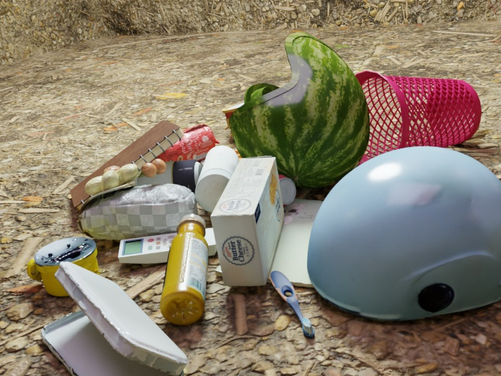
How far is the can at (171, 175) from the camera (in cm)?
109.7
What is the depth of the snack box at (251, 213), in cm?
83.8
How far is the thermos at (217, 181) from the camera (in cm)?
104.6
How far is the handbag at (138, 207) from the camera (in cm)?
94.3
